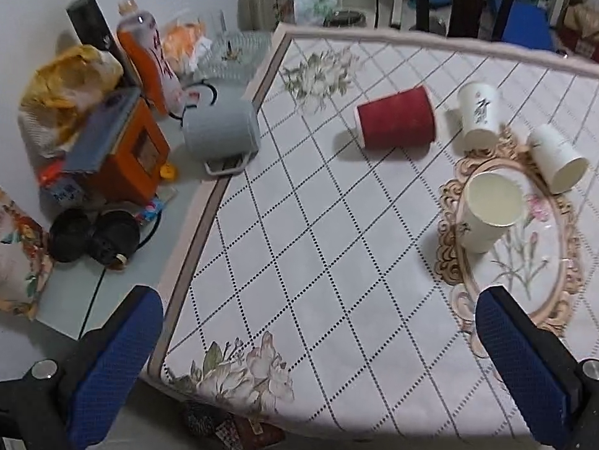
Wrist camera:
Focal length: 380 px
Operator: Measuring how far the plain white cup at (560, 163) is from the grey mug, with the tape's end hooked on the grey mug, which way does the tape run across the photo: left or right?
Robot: Right.
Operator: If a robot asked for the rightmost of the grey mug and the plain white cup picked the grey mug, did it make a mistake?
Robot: Yes.
